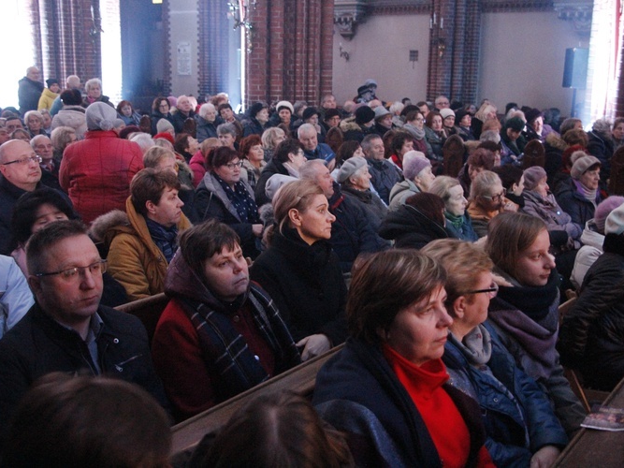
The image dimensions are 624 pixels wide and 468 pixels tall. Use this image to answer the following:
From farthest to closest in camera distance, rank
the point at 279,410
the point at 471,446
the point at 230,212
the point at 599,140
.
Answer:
the point at 599,140 > the point at 230,212 > the point at 471,446 > the point at 279,410

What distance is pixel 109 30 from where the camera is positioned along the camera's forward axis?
18.4 m

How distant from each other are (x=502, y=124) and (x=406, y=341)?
9.01 meters

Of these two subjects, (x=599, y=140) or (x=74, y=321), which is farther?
(x=599, y=140)

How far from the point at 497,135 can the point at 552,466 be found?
7.63 m

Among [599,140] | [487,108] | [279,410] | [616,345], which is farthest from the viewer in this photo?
[487,108]

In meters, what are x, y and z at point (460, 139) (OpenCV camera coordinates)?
(2.01, -1.27, 9.16)

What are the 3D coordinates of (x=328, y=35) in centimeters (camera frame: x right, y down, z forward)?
(32, -379, 1300)

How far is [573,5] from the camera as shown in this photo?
17.8 metres

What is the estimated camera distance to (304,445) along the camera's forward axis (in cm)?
149

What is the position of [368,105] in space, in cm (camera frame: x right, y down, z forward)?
(102, -233, 1231)

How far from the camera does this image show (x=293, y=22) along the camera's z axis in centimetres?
1257

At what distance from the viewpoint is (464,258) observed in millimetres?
2823

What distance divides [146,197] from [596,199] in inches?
191

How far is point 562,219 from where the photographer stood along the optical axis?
6.36m

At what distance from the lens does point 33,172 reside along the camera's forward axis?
4958 millimetres

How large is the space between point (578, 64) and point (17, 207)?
52.9 ft

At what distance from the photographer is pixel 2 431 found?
7.55 ft

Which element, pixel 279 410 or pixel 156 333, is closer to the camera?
pixel 279 410

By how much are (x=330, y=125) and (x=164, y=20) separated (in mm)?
12054

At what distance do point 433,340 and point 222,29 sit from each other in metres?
19.5

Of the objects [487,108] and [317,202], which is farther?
[487,108]

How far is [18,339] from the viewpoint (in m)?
2.50
